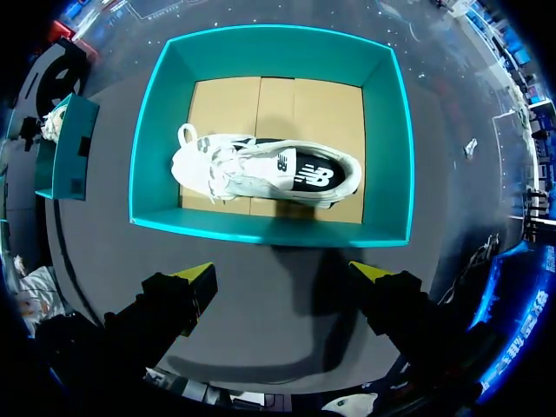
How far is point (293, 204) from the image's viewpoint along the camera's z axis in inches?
12.72

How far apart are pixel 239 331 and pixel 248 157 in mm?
371

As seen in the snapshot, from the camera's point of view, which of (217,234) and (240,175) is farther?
(240,175)

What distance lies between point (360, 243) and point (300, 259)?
162 millimetres

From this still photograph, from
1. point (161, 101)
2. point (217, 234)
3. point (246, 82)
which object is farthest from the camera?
point (246, 82)

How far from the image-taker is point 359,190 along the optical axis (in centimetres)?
32.5

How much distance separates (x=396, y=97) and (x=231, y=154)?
0.254 metres

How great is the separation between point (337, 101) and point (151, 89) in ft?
1.082

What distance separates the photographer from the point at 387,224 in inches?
9.53

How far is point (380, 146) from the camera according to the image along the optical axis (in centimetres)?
26.9

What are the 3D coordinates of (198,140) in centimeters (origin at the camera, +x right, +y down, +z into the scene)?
(-13.0, -9.3, 25.6)

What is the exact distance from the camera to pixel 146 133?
0.198 m

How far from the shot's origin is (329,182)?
0.901ft

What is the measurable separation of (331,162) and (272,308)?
0.304 m

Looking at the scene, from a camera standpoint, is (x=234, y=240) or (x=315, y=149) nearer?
(x=234, y=240)

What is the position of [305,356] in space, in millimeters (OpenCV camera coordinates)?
(59, 397, 338)

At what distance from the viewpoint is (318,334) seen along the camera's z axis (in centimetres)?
33.6

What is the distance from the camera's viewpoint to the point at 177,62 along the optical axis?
0.219 m

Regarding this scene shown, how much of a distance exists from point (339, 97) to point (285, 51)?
14.2 centimetres

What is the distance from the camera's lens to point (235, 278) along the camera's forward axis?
0.328m

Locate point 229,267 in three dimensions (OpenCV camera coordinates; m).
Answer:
(-0.100, 0.129, 0.328)

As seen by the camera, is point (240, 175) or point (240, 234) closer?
point (240, 234)

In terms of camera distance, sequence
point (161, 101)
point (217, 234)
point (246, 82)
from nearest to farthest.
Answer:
point (217, 234)
point (161, 101)
point (246, 82)
